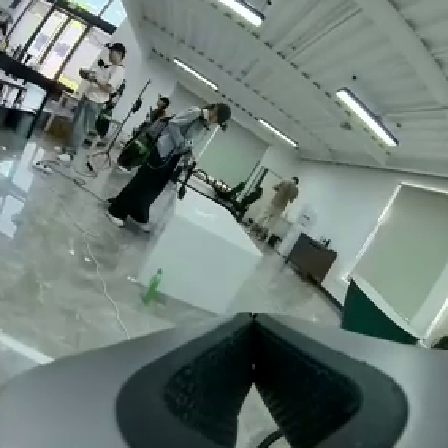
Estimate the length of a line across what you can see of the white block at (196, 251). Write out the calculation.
Real size ~ 69.6 cm
Edges: (160, 231), (246, 280)
Apparent size = sqrt((246 - 160)**2 + (280 - 231)**2) = 99 px
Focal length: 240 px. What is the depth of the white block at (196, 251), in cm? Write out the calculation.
Distance = focal length * real size / apparent size = 240 * 69.6 / 99 = 168.7 cm
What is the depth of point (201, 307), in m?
1.647
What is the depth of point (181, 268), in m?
1.548
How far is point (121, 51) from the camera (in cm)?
273.8
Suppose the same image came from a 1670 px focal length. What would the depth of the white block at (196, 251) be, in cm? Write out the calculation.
Distance = focal length * real size / apparent size = 1670 * 69.6 / 99 = 1174.1 cm
